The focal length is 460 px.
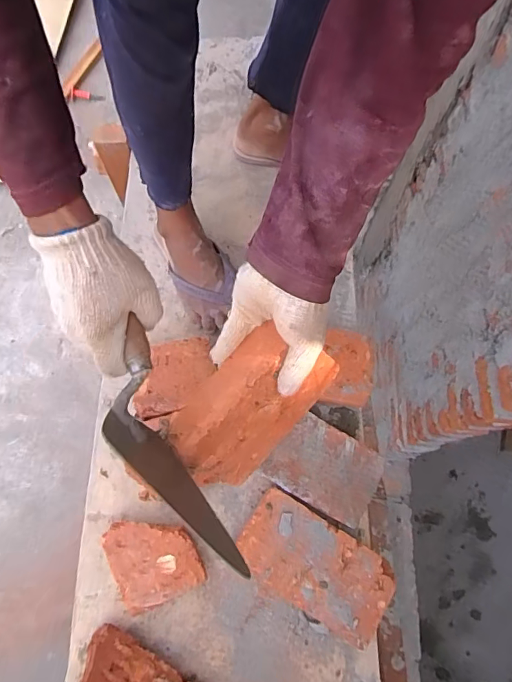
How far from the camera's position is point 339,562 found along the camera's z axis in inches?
23.46

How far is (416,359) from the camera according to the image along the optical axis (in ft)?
4.233

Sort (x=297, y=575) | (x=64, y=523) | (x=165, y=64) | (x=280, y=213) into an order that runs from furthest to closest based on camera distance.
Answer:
(x=64, y=523) → (x=297, y=575) → (x=165, y=64) → (x=280, y=213)

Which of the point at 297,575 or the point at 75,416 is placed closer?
the point at 297,575

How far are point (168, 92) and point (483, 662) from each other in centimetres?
199.5

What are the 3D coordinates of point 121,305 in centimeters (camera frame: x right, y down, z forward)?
(-11.3, -3.0, 38.8)

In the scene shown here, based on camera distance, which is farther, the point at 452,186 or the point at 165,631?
the point at 452,186

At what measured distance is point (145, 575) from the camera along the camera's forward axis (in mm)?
576

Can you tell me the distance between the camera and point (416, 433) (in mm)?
1265

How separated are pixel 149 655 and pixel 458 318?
0.865 metres

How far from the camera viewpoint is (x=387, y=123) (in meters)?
0.295

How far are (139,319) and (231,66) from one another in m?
0.724

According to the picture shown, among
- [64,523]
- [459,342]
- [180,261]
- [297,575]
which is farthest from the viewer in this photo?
[64,523]

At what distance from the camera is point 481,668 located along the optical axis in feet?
5.288

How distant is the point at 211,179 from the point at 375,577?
692 millimetres

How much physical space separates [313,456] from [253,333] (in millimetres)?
267

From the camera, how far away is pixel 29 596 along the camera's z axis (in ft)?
5.502

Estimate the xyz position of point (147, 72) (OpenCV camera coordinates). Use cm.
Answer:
(-10.7, -26.6, 45.5)

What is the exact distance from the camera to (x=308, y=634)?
23.95 inches

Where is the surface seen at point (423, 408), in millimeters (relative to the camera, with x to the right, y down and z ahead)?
(441, 178, 1215)

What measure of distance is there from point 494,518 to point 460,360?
1.120 m

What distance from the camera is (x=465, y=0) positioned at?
0.835 ft

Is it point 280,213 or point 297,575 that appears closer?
point 280,213
